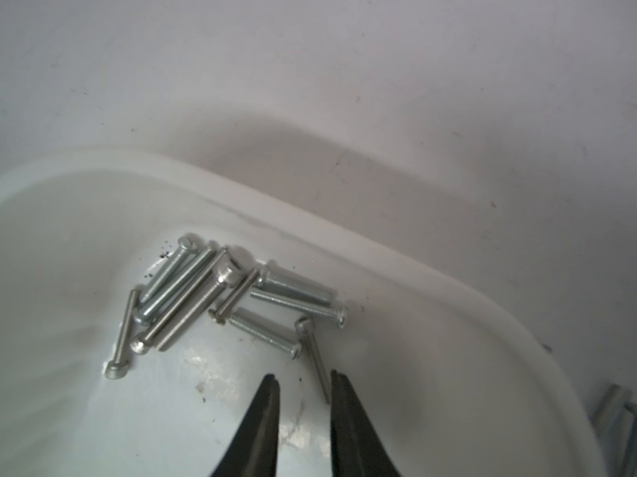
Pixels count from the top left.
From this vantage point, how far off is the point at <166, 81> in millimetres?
130
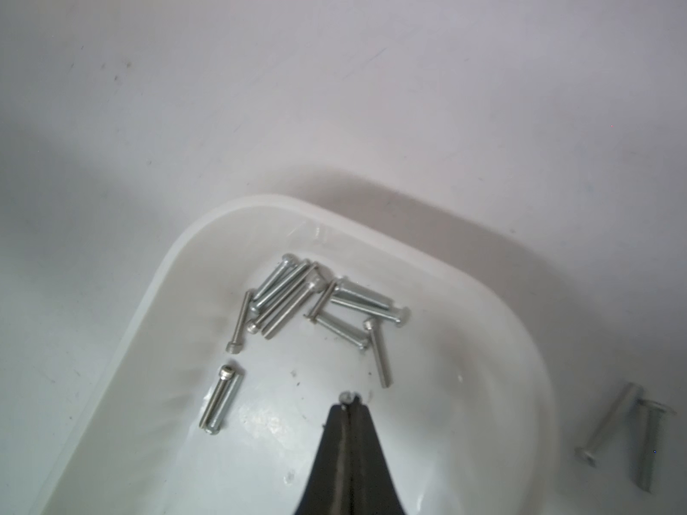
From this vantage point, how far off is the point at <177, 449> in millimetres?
173
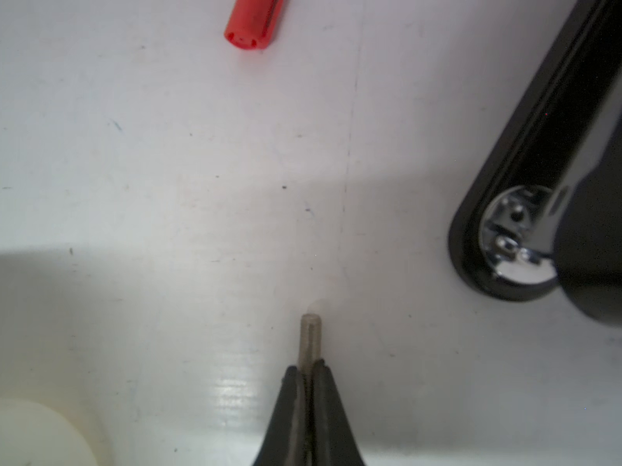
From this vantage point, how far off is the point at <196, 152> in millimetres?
98
